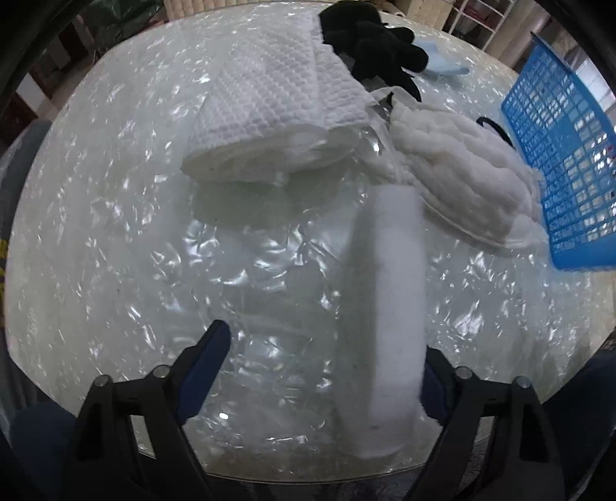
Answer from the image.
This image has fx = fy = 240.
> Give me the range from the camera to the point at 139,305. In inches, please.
3.9 inches
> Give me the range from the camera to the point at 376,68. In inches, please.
5.1 inches
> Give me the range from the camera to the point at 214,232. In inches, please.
4.3 inches
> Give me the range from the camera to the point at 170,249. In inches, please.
4.2 inches
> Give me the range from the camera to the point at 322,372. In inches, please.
4.0 inches
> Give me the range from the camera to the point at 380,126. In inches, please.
5.0 inches
